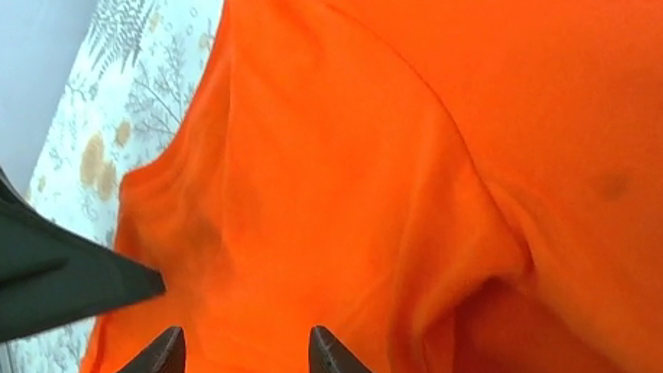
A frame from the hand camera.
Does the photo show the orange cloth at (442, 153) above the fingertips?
Yes.

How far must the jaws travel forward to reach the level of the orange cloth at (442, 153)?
About 6.8cm.

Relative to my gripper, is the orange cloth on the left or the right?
Right for the orange cloth.

